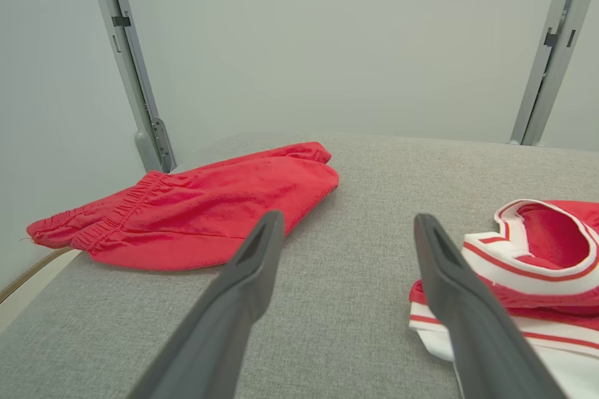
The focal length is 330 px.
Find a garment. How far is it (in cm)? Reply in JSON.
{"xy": [174, 223], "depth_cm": 28.3}
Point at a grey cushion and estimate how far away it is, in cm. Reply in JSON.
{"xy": [349, 393], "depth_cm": 19.1}
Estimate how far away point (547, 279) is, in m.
0.19
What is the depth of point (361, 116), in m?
0.84
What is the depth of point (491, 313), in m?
0.07
